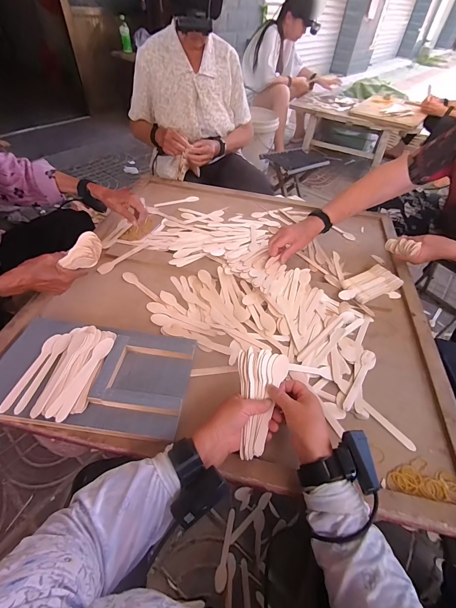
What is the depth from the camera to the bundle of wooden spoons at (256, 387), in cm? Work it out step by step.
Edge pixels: (251, 347), (251, 459)
Actual span across the view ≈ 17.7 cm
Span in pixels = 459 − 347 = 112 px
Focal length ≈ 280 px
Distance = focal length × actual span / span in pixels = 280 × 17.7 / 112 = 44.2 cm
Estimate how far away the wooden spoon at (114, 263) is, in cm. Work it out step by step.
Edge pixels: (97, 272), (147, 245)
Actual span across the view ≈ 14.7 cm
Span in pixels = √((147 − 97)² + (272 − 245)²) = 57 px
Distance = focal length × actual span / span in pixels = 280 × 14.7 / 57 = 72.2 cm
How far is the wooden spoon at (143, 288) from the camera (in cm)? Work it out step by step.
Edge pixels: (123, 273), (160, 299)
Actual span across the view ≈ 10.9 cm
Span in pixels = √((160 − 123)² + (299 − 273)²) = 45 px
Distance = focal length × actual span / span in pixels = 280 × 10.9 / 45 = 67.8 cm
